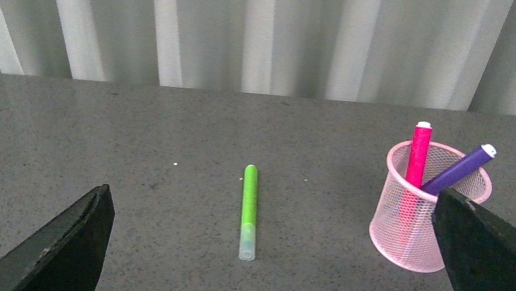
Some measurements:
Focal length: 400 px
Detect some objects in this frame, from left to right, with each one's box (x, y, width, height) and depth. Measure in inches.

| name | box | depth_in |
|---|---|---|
| green marker | [239, 165, 19, 95] | 15.6 |
| pink mesh cup | [369, 141, 123, 132] | 14.7 |
| pink marker | [400, 121, 32, 123] | 13.6 |
| purple marker | [420, 144, 76, 51] | 12.4 |

